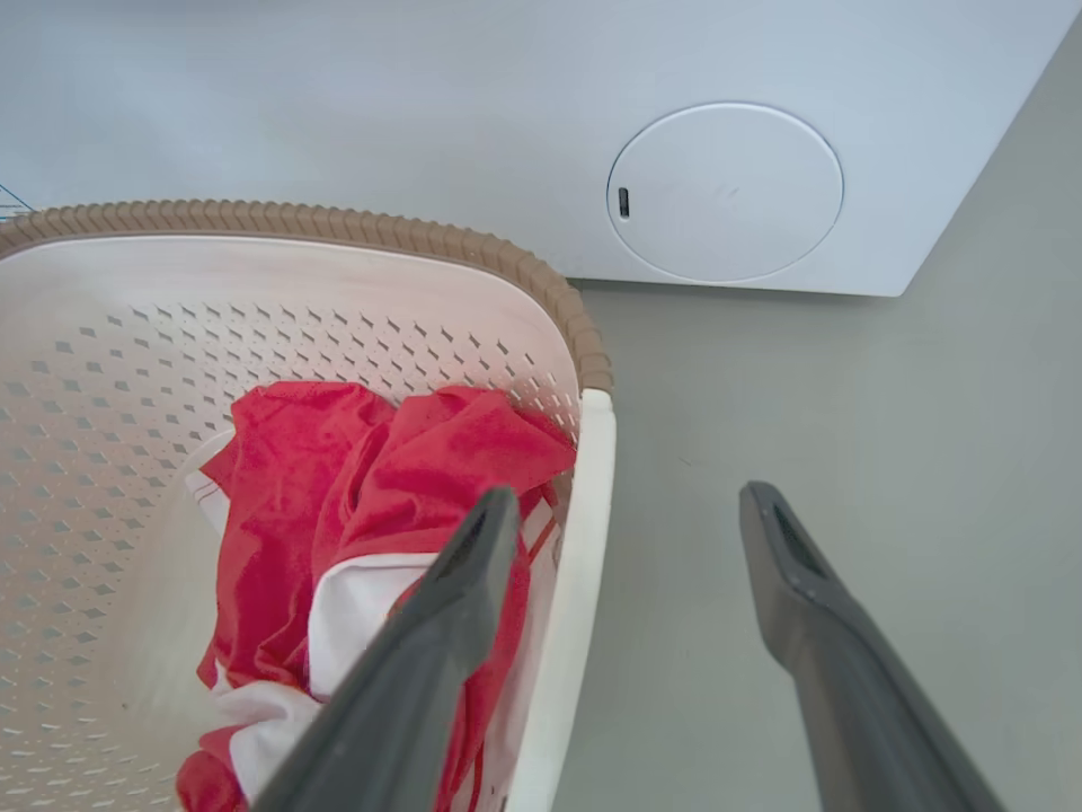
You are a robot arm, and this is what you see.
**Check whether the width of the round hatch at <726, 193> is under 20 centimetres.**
Yes

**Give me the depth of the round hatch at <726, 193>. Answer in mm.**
About 256 millimetres

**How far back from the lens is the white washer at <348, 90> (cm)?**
About 23 centimetres

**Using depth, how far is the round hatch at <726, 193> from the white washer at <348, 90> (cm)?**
About 17 centimetres

